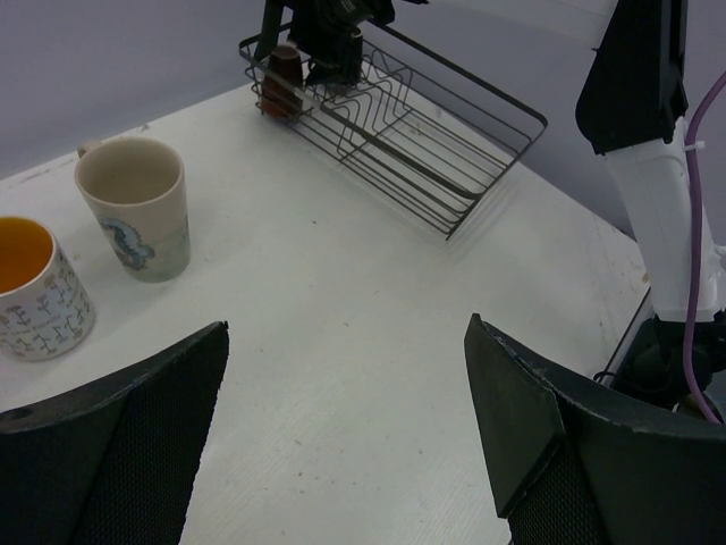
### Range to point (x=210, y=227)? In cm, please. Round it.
56cm

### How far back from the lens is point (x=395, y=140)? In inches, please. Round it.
29in

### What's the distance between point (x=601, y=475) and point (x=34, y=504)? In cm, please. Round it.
8cm

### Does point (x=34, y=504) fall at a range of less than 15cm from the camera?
yes

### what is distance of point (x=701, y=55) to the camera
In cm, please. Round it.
57cm

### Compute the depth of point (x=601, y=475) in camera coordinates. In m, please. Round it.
0.06m

